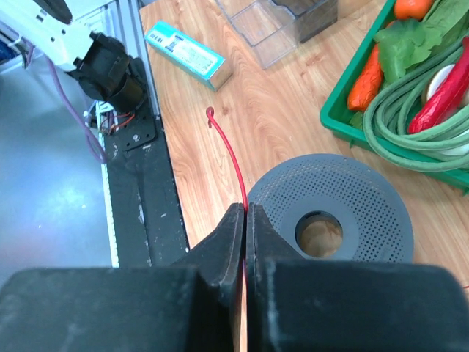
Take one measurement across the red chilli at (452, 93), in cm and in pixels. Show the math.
Physical size ≈ 3.0 cm
Edges: (439, 85), (462, 99)
Apparent size = sqrt((462 - 439)^2 + (99 - 85)^2) = 27 px
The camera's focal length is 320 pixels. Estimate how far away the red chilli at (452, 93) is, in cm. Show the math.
Depth = focal length * physical size / apparent size = 320 * 3.0 / 27 = 35.6 cm
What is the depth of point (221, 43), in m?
0.59
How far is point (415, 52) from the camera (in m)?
0.40
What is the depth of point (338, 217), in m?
0.36
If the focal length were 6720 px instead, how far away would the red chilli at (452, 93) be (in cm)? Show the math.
Depth = focal length * physical size / apparent size = 6720 * 3.0 / 27 = 746.7 cm
